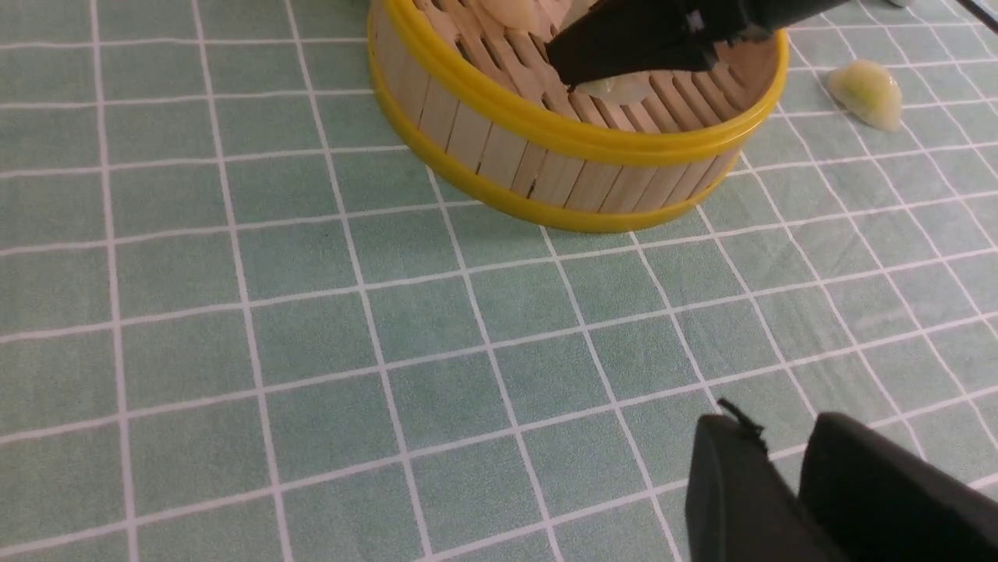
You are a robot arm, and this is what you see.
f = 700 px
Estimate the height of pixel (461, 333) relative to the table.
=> 0.0 centimetres
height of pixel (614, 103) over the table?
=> 3.1 centimetres
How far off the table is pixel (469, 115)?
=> 4.9 centimetres
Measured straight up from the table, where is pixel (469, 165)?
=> 1.9 centimetres
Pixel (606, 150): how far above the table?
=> 5.9 centimetres
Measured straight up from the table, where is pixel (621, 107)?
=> 3.0 centimetres
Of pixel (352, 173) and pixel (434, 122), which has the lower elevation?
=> pixel (352, 173)
